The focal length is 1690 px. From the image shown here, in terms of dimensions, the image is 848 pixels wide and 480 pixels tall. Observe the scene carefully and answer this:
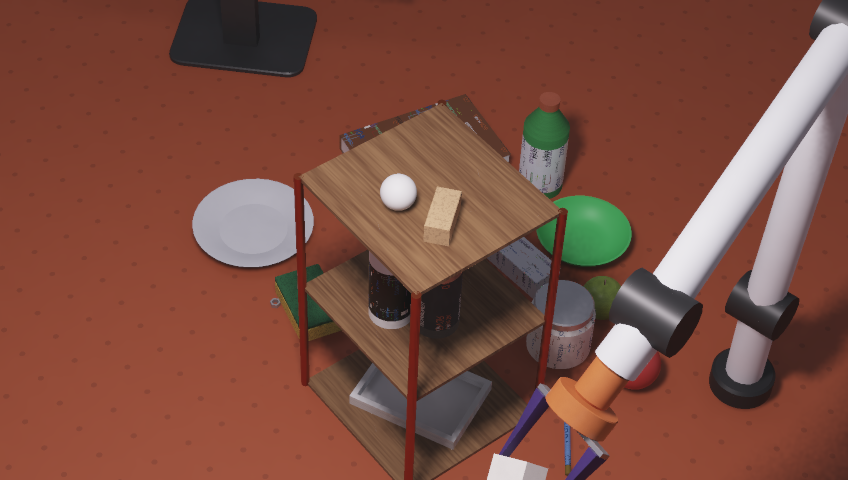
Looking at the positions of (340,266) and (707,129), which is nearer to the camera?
(340,266)

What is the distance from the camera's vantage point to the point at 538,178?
2.50 m

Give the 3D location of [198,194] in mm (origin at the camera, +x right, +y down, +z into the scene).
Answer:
(-337, -68, 2525)

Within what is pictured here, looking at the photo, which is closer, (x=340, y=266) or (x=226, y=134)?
(x=340, y=266)

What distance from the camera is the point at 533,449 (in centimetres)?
223.1

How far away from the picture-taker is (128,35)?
276.1cm

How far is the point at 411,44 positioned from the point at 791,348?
2.691 feet

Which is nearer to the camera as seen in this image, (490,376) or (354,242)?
(490,376)

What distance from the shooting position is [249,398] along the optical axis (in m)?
2.27

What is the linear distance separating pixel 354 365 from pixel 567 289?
30.8cm

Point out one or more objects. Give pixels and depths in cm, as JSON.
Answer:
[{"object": "box", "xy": [442, 216], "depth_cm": 192.3}, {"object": "ball", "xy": [398, 192], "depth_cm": 193.4}]

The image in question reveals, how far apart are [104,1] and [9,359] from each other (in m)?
0.76

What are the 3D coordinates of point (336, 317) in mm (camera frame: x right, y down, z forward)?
(-109, 97, 2110)

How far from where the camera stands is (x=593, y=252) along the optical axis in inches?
97.05

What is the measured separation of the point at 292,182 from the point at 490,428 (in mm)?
536

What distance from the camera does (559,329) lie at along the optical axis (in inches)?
88.93

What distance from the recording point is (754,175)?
176.9 cm

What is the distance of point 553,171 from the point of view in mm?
2497
